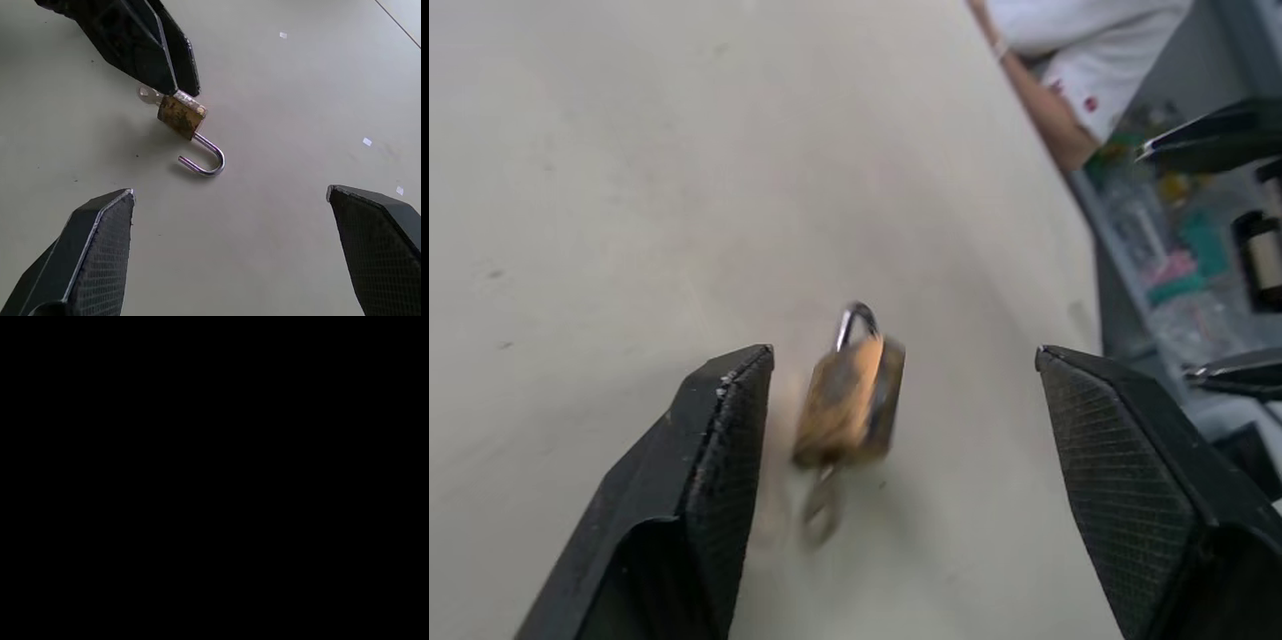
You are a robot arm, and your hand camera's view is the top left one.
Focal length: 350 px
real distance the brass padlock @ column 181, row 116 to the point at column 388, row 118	14.5 centimetres
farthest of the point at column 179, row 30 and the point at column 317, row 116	the point at column 317, row 116
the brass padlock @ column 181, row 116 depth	18.5 centimetres
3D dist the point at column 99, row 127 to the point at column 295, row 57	14.3 centimetres
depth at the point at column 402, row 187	21.1 centimetres
